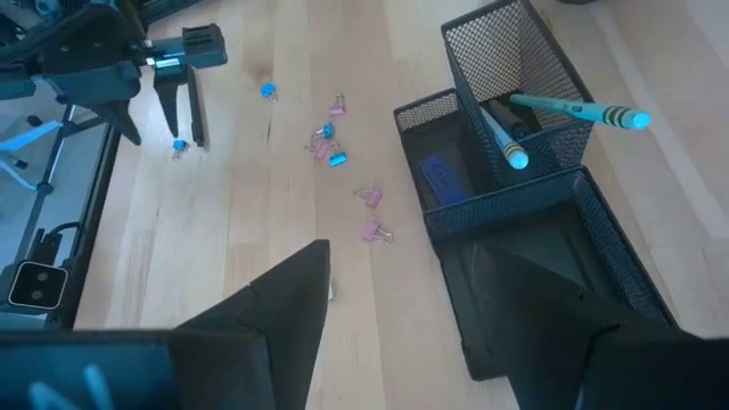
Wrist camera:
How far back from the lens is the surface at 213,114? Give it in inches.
17.2
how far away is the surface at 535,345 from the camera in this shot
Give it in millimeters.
73
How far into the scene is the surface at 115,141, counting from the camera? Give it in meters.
0.492
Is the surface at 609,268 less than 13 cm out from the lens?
no
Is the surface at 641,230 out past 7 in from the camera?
yes
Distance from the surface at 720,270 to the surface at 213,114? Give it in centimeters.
47.0
